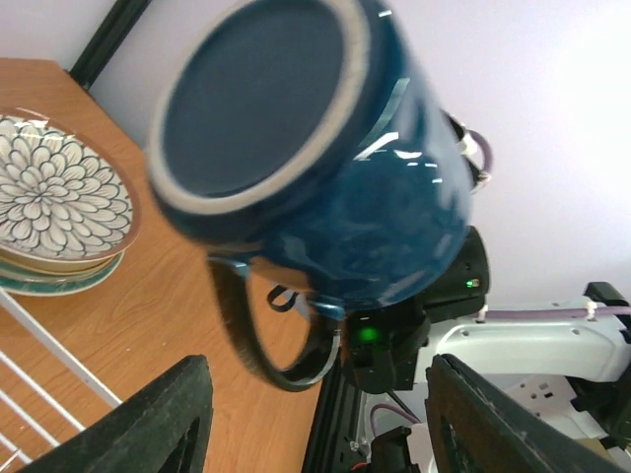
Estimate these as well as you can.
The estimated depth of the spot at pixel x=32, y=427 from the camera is 323mm.
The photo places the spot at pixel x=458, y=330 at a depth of 326mm.
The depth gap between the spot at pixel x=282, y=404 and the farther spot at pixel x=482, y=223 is 100mm.
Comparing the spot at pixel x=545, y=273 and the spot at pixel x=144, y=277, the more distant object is the spot at pixel x=545, y=273.
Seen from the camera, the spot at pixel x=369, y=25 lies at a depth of 87mm.
